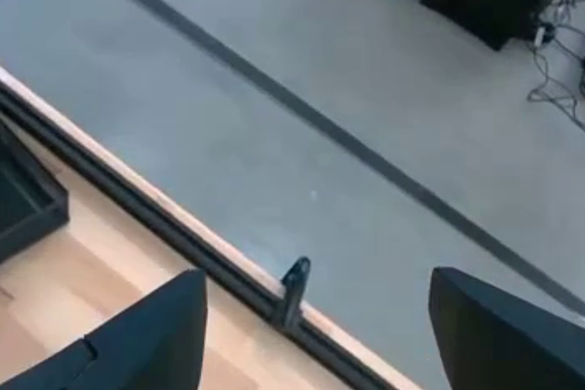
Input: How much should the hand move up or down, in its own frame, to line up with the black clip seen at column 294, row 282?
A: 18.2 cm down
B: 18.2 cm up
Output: A
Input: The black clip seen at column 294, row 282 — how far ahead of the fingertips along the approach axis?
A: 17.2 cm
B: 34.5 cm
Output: B
